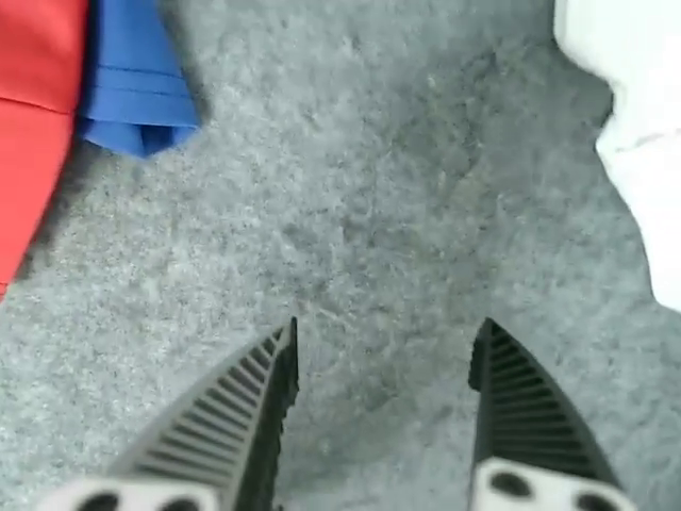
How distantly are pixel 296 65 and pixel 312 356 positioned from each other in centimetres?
13.2

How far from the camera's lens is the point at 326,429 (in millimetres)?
252

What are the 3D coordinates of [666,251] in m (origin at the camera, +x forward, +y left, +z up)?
(0.232, -0.158, 0.002)

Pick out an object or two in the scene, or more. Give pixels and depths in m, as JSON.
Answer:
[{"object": "blue shirt", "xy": [133, 75], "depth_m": 0.167}]

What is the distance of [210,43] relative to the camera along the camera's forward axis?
18.9 centimetres

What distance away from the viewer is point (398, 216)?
218 mm

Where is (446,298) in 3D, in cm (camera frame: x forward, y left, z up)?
(23.3, -5.2, -2.1)

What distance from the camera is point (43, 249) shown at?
21.0cm

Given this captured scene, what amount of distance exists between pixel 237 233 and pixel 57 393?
120mm

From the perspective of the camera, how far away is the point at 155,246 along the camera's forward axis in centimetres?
21.3

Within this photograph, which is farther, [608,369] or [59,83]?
[608,369]

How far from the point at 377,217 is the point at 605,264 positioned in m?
0.115

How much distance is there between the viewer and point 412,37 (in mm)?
194

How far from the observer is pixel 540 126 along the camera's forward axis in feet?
0.687

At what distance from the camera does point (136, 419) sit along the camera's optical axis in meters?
0.238

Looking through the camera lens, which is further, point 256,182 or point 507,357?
point 256,182

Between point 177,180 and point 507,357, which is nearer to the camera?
point 507,357

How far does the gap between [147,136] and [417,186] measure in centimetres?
11.3
